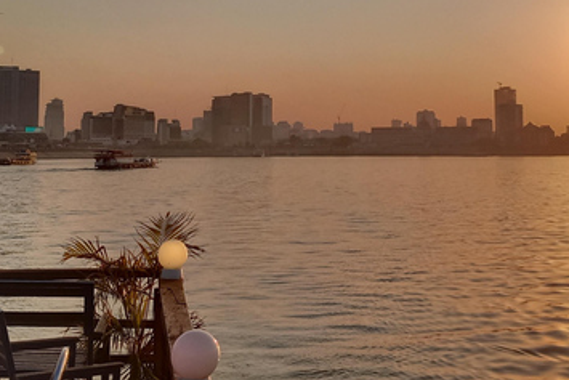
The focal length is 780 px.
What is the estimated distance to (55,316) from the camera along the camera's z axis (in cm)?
662

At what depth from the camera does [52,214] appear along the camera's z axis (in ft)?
191

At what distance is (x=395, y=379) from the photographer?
12.8 meters

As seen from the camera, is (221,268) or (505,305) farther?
(221,268)

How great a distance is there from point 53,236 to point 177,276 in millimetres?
38299

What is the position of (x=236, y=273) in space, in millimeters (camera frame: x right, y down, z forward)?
(-1537, 2675, 25964)

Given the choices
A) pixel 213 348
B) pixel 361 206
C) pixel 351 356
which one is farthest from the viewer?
pixel 361 206

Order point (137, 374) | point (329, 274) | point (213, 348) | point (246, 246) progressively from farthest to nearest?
1. point (246, 246)
2. point (329, 274)
3. point (137, 374)
4. point (213, 348)

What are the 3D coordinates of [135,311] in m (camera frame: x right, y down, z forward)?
(-1.17, 0.95, 6.37)

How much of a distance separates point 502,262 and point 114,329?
24.0 meters

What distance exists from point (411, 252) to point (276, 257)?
5.52m

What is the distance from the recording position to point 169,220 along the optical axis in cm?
678

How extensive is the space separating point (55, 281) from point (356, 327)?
37.2ft

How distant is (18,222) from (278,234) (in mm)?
20627

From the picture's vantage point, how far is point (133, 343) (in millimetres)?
6351

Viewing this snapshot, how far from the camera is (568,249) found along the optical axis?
32.8 metres

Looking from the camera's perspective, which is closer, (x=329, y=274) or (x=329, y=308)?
(x=329, y=308)

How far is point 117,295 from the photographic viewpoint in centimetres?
637

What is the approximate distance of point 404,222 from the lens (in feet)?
152

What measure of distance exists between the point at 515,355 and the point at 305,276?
36.3 feet

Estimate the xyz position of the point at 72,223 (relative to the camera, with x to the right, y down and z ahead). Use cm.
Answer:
(-1315, 199, 4986)

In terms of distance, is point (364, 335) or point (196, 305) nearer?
point (364, 335)

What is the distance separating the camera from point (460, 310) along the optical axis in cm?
1904
